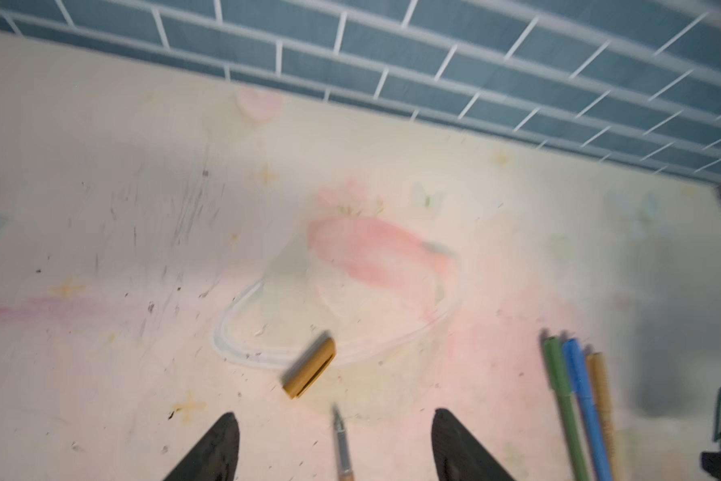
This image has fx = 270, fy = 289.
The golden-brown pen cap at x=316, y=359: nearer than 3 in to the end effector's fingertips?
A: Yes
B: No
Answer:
B
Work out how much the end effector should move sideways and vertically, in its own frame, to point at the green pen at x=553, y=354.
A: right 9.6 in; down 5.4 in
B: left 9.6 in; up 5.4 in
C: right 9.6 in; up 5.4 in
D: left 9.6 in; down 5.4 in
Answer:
A
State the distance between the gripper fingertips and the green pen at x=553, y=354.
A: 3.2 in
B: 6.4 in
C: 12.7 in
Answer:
C
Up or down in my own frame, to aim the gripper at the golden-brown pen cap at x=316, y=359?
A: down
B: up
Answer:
A
